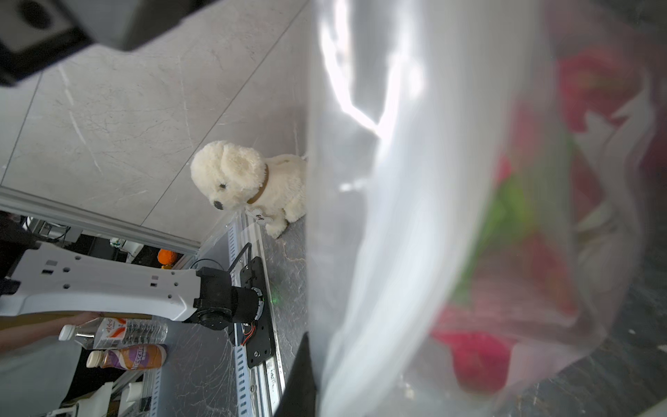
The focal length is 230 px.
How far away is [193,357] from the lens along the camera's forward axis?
0.57 metres

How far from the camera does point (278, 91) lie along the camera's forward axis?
0.52 m

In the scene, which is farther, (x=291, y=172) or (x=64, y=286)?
(x=291, y=172)

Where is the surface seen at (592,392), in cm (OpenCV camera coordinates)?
(22.8, 14.4, 19.6)

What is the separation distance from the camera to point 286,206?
0.47m

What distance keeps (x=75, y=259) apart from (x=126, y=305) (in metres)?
0.08

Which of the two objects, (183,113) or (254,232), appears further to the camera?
(254,232)

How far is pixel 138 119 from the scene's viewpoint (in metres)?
0.48

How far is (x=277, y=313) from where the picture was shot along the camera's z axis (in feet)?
1.49

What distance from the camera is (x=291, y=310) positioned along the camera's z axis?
43.1 centimetres

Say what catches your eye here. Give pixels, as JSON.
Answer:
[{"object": "zip-top bag", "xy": [396, 216]}]

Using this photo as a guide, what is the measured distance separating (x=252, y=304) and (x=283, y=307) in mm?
61

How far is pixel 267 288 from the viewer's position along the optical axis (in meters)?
0.49

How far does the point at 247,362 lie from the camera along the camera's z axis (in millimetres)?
445

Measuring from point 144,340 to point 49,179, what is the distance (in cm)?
43.3

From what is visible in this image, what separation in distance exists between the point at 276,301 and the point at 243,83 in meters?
0.42

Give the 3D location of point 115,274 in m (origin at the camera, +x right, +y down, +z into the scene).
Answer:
(-0.270, 0.080, 0.307)

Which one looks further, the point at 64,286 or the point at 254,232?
the point at 254,232
